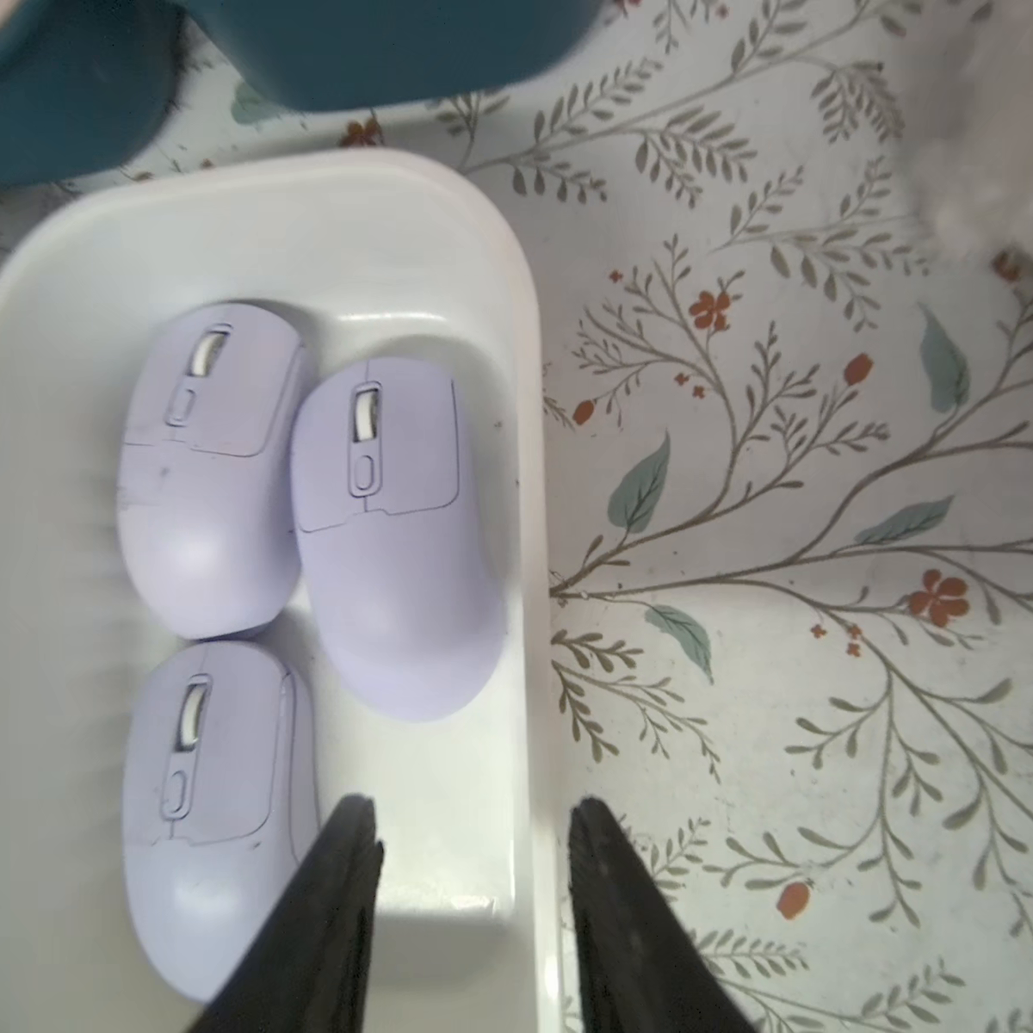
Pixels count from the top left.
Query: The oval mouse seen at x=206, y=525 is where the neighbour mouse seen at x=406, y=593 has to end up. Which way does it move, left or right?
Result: left
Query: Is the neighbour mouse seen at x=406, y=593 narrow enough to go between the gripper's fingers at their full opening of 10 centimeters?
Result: yes
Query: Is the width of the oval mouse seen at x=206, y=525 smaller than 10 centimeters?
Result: yes
